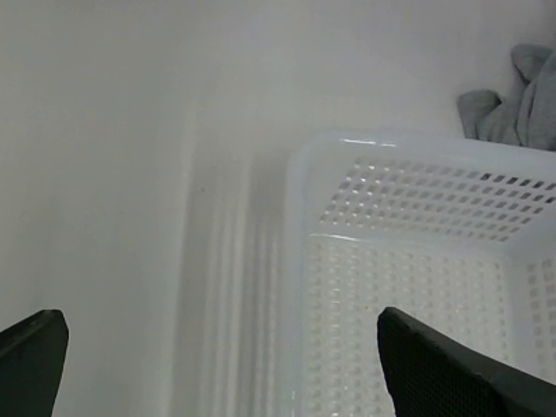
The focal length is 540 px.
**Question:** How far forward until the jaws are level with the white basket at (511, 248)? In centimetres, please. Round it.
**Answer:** Roughly 21 centimetres

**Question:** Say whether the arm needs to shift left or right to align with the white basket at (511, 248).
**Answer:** Right

